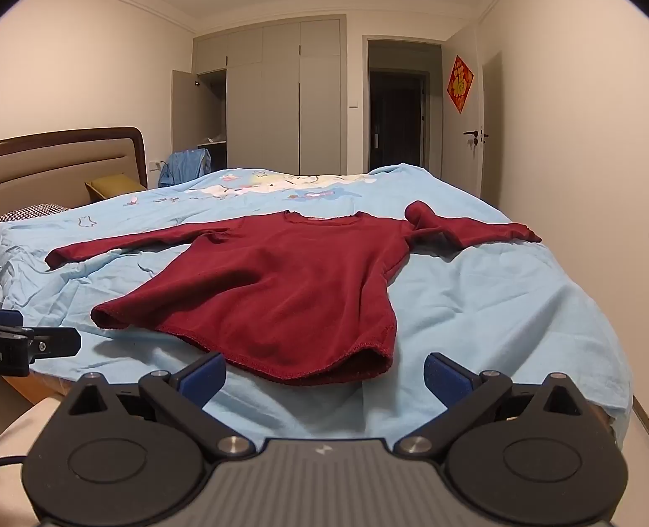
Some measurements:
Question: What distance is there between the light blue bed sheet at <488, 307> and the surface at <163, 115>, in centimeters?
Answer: 331.4

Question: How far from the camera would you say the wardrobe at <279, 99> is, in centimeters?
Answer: 290.3

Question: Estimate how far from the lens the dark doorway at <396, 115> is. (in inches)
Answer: 163.7

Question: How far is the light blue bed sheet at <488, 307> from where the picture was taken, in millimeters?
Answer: 359

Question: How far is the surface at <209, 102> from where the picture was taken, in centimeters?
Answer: 330.6

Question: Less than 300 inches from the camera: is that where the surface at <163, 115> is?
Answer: yep

